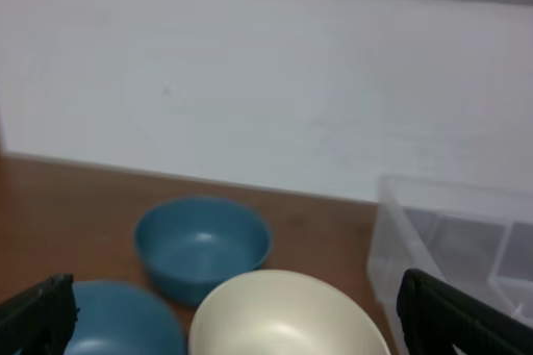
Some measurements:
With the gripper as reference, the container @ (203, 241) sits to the left.
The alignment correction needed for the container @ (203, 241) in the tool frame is 0.039 metres left and 0.237 metres down.
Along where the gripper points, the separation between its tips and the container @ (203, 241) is 0.324 metres.
